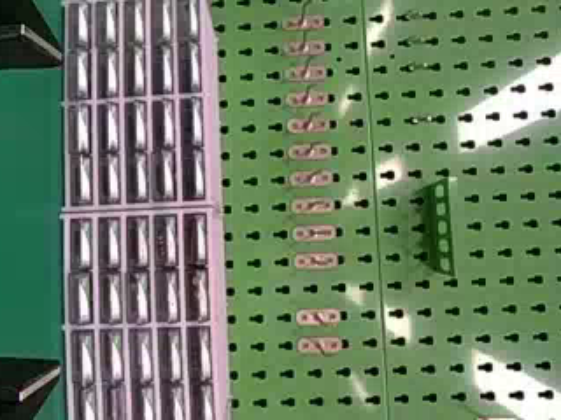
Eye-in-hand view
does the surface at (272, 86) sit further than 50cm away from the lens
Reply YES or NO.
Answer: YES.
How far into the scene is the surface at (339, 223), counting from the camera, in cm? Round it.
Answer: Approx. 70cm.
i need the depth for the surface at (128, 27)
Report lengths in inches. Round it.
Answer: Approx. 22in.
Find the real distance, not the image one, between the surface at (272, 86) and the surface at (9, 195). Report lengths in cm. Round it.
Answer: Approx. 47cm.
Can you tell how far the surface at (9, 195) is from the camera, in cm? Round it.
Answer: Approx. 41cm.
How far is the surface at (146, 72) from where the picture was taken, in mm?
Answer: Approx. 548mm.
